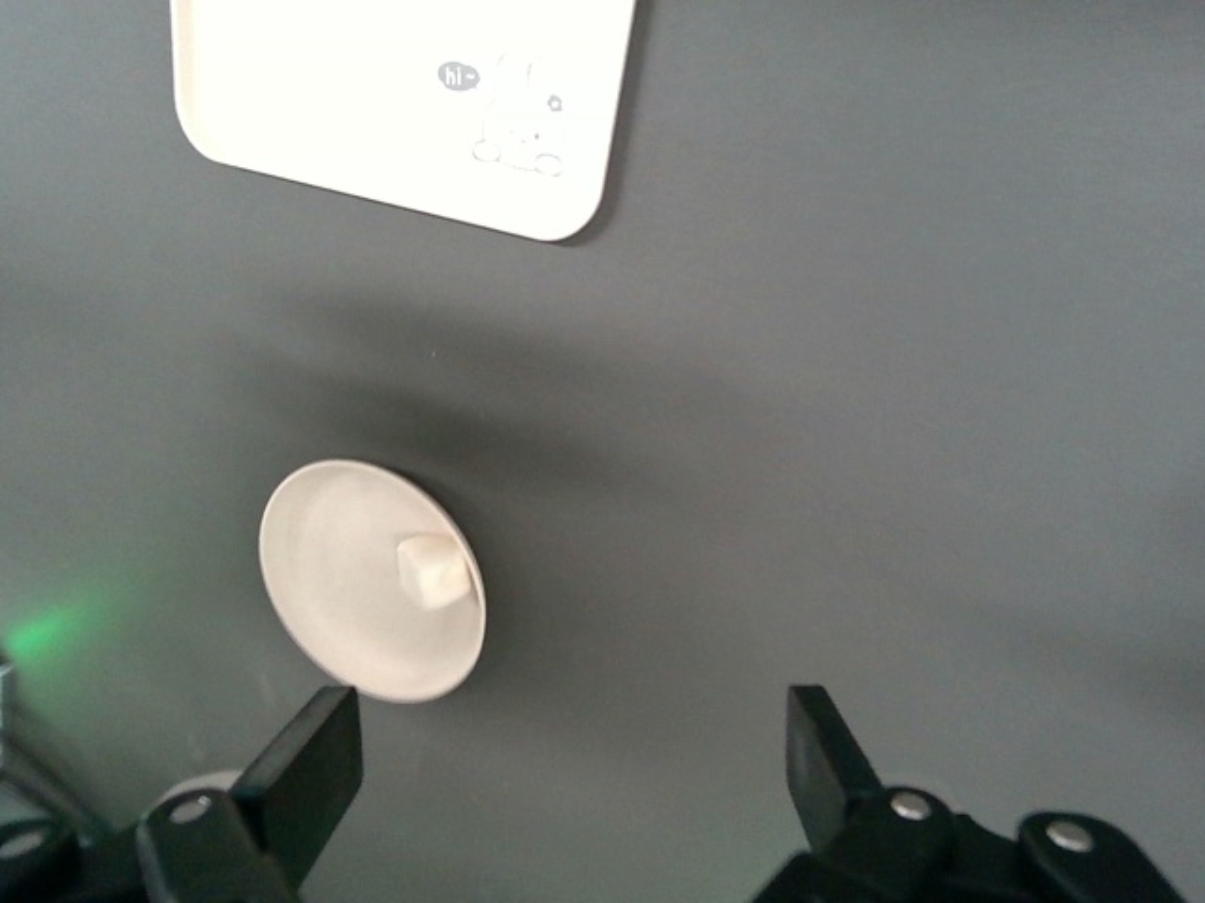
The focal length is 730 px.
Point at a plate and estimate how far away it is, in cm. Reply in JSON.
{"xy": [339, 584], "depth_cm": 58.4}
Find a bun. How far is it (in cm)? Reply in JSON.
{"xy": [430, 569], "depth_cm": 54.2}
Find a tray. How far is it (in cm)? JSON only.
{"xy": [358, 95], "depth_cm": 44.9}
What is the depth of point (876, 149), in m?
0.370
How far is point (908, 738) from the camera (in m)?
0.472
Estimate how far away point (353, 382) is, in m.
0.522
